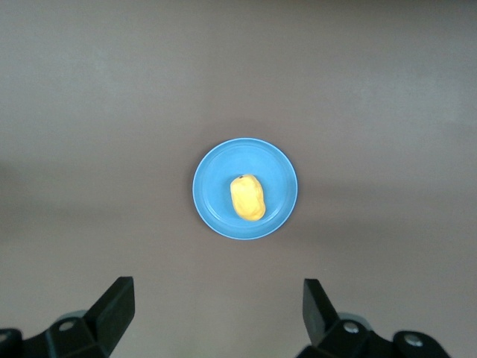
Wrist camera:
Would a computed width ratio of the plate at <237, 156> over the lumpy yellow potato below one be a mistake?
yes
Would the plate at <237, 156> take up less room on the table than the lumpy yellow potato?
no
